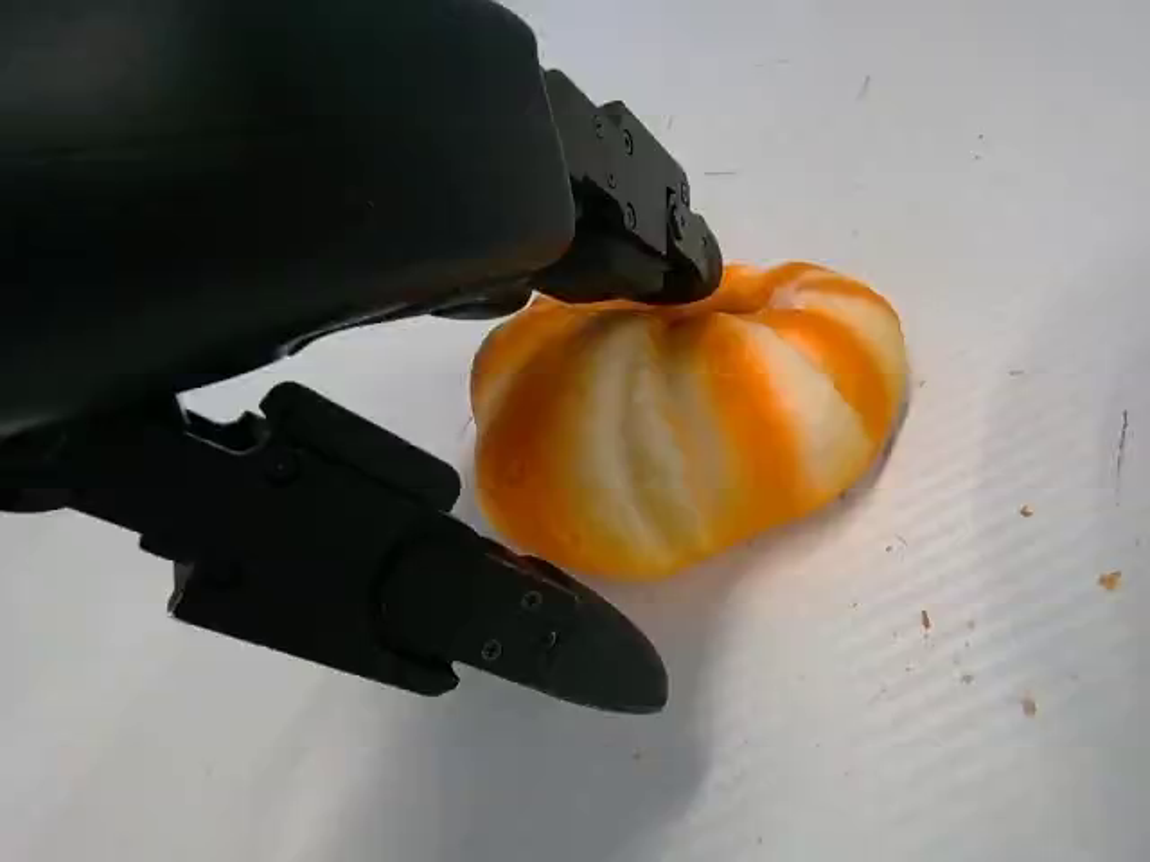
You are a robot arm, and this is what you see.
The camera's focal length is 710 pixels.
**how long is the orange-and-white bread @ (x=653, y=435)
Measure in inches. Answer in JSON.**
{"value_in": 3.9}

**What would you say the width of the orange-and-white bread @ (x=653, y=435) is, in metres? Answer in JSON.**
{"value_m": 0.056}

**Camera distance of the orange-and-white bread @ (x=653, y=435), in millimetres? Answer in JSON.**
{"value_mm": 149}

